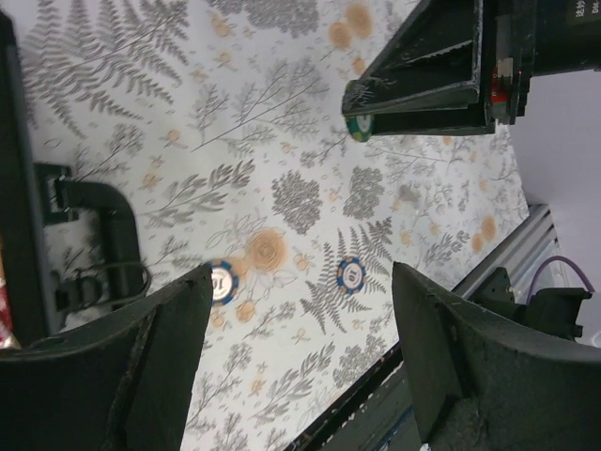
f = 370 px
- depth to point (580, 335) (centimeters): 39
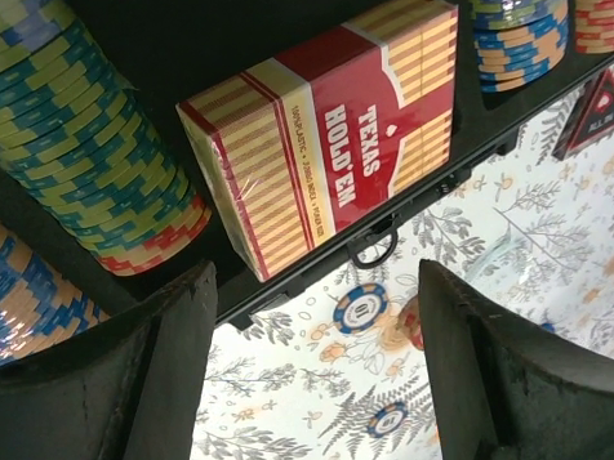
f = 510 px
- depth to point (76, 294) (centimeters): 17
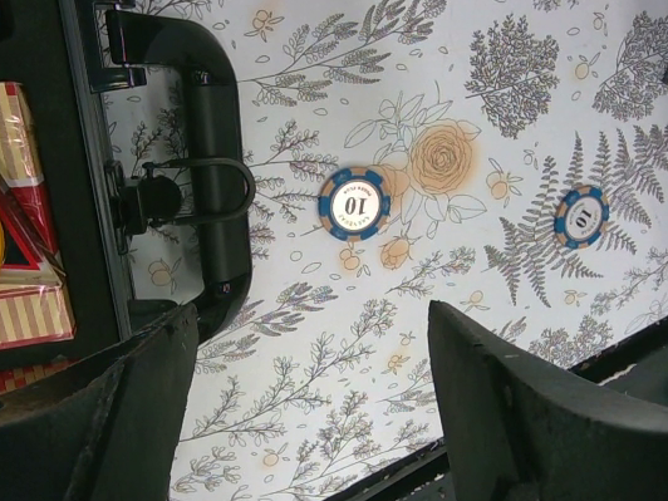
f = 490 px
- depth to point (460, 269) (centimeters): 30
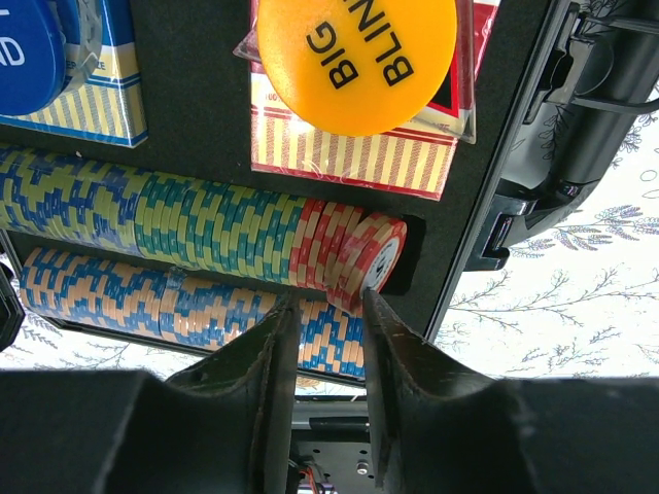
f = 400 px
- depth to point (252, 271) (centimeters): 15
